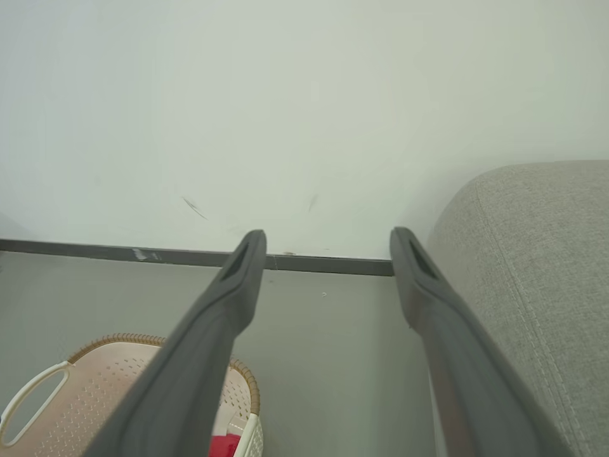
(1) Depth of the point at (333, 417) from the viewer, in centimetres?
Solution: 47 cm from the camera.
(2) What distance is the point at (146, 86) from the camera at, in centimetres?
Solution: The point at (146, 86) sits about 50 cm away.
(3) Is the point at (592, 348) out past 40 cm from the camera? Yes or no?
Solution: no
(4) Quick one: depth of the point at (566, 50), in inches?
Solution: About 14 in from the camera.
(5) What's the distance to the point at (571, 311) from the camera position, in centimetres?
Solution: Looks like 20 cm.
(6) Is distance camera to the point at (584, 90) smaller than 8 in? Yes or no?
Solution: no
